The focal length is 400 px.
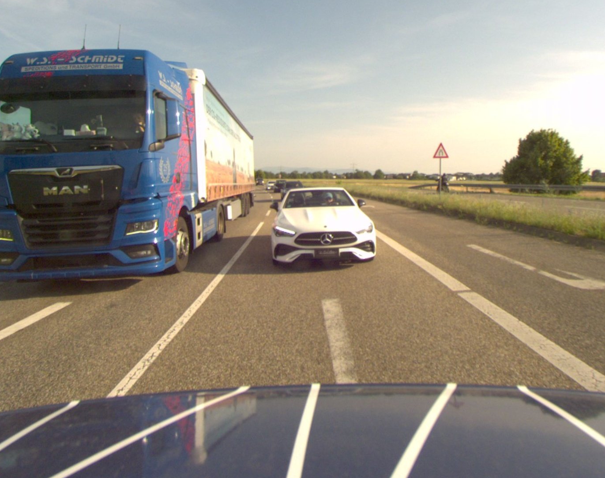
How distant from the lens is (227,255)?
9.42m

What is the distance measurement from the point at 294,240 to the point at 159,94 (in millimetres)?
3222

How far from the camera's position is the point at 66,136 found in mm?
6838

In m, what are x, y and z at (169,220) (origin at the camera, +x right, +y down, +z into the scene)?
(-2.10, -0.31, 6.45)

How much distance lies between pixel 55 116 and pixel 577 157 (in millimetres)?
37035

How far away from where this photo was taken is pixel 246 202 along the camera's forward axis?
18.0m

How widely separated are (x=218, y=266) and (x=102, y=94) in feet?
12.8

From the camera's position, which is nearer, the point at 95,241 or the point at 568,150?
the point at 95,241

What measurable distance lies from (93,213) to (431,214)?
1384 centimetres

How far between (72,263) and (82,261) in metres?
0.15

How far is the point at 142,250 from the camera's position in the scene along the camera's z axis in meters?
5.84

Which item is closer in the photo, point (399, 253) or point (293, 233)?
point (293, 233)

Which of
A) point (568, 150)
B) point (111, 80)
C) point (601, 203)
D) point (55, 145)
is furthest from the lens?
point (568, 150)

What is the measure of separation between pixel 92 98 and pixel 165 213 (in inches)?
76.5

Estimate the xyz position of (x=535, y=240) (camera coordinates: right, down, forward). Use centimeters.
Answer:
(560, 3, 953)

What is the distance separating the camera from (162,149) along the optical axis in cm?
584

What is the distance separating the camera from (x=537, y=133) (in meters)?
31.4

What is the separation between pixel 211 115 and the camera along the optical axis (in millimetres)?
9578

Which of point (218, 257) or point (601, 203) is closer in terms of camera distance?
point (218, 257)

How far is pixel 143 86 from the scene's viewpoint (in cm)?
570

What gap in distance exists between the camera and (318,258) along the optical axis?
648 centimetres

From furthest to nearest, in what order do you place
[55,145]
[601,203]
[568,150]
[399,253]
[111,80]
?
1. [568,150]
2. [601,203]
3. [399,253]
4. [55,145]
5. [111,80]

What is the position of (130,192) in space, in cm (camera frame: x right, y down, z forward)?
(-240, -67, 565)
